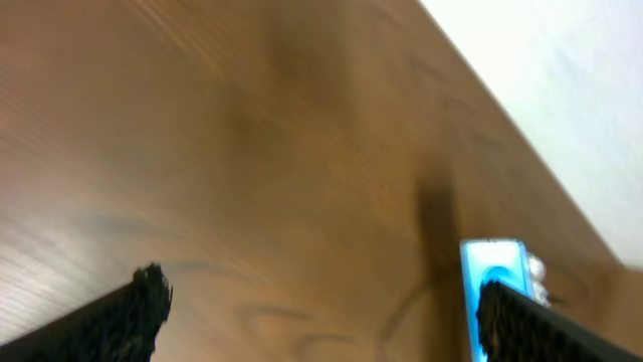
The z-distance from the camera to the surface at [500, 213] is 68.8 centimeters.
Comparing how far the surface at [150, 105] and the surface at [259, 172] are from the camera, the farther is the surface at [259, 172].
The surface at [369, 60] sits 51.2 centimeters from the camera.
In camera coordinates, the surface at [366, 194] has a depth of 51.1 centimeters.
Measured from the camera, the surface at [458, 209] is 62.0 centimeters away.
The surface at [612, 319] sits 83.7 centimeters from the camera.
